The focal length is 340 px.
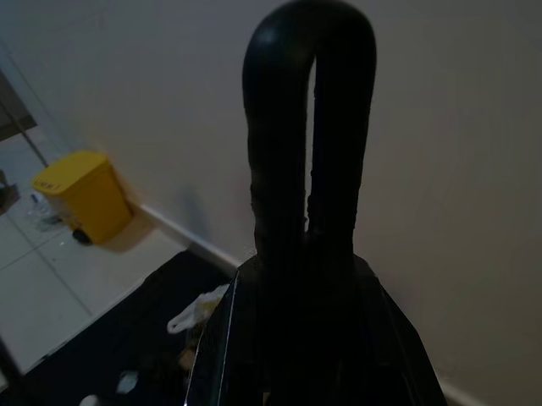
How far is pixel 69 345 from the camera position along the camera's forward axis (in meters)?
0.91

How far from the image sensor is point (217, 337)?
0.07 meters

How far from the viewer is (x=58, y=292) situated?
106.2 centimetres

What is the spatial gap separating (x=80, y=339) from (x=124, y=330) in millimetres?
121

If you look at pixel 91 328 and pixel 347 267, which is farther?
pixel 91 328

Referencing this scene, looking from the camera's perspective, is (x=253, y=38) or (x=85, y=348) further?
(x=85, y=348)

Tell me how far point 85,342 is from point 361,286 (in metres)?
1.03

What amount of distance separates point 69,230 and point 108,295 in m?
0.43

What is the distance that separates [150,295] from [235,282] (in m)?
0.99

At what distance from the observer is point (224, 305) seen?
7.3 centimetres

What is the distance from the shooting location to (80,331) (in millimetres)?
934

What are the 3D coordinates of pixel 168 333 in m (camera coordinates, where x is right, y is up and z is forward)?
(-0.262, -0.343, 0.878)

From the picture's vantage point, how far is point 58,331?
0.95 meters

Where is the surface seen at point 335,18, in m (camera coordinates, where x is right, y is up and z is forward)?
(0.012, 0.033, 0.062)

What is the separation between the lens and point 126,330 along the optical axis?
0.91m

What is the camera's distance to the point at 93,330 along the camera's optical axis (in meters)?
0.93

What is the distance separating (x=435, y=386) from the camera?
6.3cm

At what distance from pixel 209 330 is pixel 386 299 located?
0.128 ft

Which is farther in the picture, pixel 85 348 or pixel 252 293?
pixel 85 348

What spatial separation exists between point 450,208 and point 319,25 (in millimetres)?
395

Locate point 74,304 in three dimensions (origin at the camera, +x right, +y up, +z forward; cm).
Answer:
(-57.9, -30.9, 101.3)
